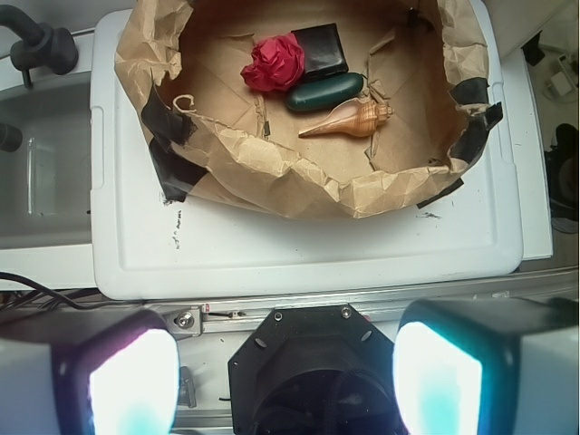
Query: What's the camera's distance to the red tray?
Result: I can't find the red tray in this picture.
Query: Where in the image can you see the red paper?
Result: (275, 62)
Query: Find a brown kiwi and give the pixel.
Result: This photo doesn't show any brown kiwi.
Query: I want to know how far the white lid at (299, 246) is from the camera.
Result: 276 millimetres.
